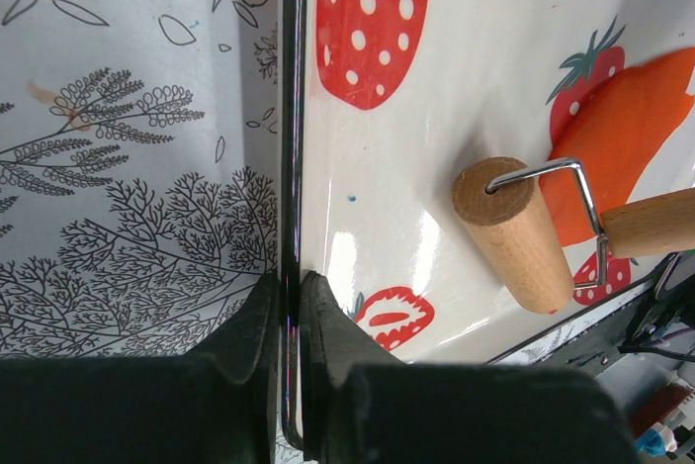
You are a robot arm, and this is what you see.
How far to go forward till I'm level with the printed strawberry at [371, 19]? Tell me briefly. About 0.040 m along the axis.
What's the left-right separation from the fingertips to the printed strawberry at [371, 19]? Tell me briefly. Close to 0.022 m to the right.
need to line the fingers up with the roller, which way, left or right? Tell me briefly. Easy: right.
